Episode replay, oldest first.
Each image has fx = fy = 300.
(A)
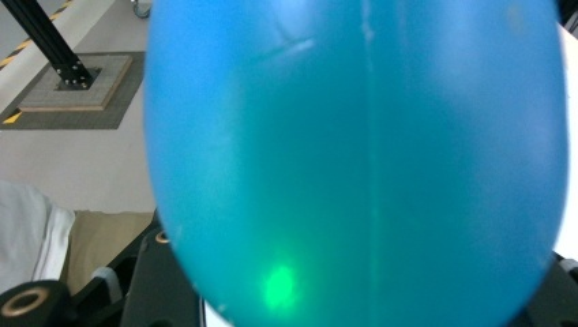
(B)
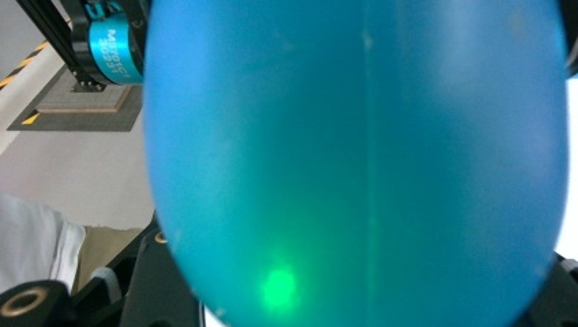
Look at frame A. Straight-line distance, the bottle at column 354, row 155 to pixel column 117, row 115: 1.61 meters.
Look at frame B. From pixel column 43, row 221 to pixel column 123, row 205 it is 0.79 meters.
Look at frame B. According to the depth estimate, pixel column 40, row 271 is 0.35 meters from the camera.
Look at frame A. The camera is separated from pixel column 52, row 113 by 1.43 meters.
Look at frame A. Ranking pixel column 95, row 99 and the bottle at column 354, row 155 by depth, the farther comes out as pixel column 95, row 99.
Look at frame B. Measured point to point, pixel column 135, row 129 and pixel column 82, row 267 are 1.14 meters apart.
